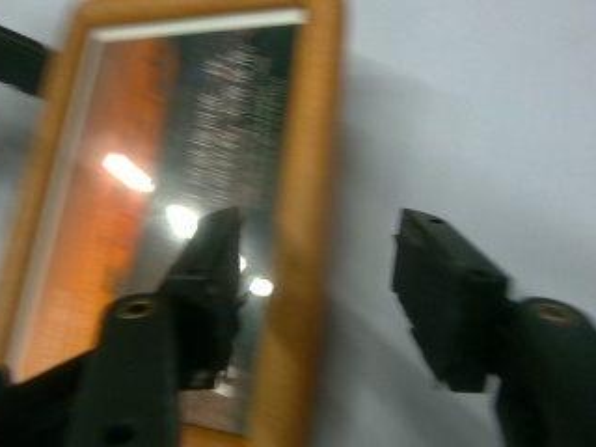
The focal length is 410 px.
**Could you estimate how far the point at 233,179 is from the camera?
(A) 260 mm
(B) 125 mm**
B

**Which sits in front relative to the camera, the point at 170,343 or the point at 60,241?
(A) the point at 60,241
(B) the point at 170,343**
B

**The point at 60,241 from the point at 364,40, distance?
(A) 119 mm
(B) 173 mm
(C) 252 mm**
B

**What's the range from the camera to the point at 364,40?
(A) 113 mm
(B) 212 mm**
B

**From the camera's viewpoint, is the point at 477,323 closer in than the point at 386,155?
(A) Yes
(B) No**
A

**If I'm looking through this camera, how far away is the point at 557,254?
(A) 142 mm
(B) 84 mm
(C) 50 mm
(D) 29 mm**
A

